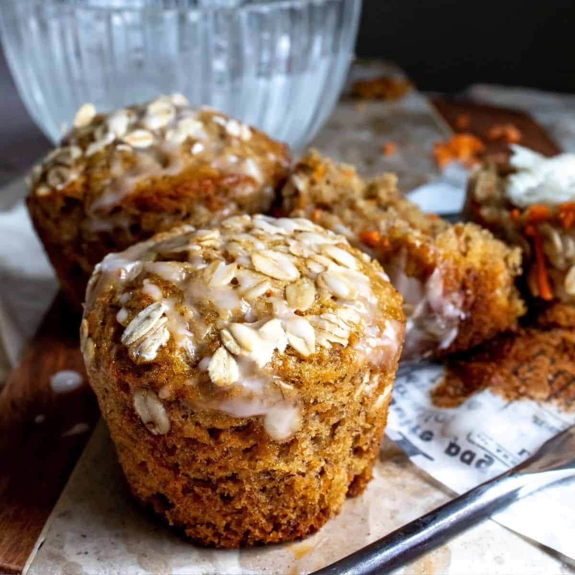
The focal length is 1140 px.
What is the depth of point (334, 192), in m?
0.304
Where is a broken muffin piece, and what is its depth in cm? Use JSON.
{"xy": [414, 255], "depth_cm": 28.4}
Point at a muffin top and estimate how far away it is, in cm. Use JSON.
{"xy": [240, 316], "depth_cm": 23.7}
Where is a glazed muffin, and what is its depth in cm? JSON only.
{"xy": [244, 373], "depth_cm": 22.9}
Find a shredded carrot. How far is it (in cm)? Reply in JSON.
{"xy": [540, 263], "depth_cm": 30.0}
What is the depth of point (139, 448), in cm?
24.3
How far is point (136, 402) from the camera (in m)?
0.235
